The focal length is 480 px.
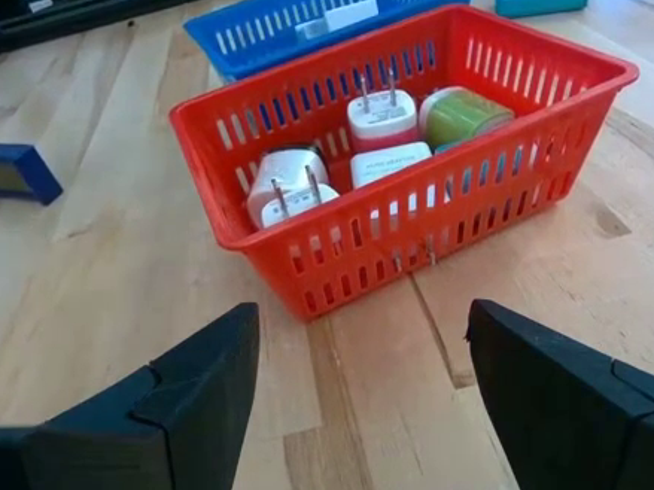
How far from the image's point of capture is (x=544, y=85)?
200mm

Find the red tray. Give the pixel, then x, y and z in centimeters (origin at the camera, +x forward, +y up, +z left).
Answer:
(300, 264), at (16.0, -0.6, 0.9)

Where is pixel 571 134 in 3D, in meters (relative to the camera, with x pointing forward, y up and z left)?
(0.172, 0.039, -0.087)

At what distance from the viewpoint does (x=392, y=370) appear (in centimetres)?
16.5

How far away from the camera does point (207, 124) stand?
22.3cm

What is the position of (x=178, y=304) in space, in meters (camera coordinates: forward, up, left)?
(0.211, -0.026, 0.065)

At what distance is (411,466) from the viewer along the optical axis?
14.0 centimetres

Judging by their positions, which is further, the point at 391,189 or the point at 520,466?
the point at 391,189

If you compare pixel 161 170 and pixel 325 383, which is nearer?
pixel 325 383

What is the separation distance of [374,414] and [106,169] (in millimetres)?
247

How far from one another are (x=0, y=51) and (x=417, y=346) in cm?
65.5

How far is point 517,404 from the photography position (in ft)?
0.277

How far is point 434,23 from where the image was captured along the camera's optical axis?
0.788ft

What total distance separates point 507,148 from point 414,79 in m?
0.104

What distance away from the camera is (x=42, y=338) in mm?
212

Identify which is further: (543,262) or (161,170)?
(161,170)

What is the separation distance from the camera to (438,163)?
0.501 ft

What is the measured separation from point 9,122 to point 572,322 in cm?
45.0
